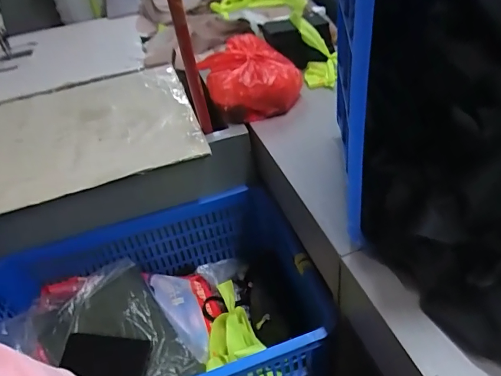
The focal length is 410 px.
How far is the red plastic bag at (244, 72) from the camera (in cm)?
94.3
